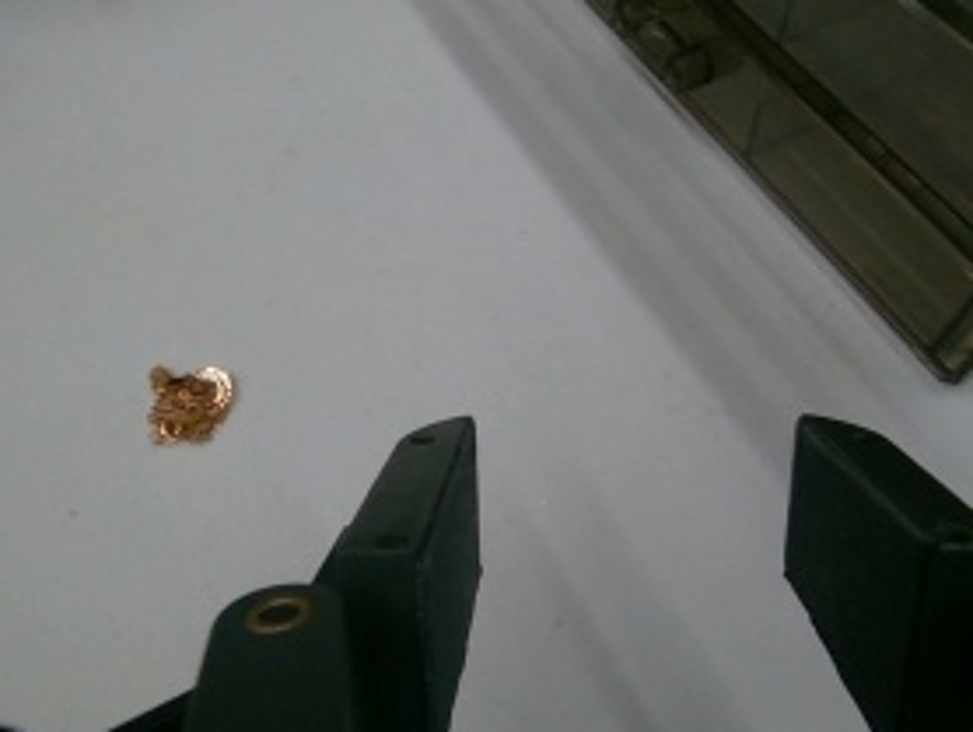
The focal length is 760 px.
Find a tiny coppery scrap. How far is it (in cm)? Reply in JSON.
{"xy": [190, 394], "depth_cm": 18.3}
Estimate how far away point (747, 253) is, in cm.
19.8
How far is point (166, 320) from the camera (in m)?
0.19
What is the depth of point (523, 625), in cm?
15.9
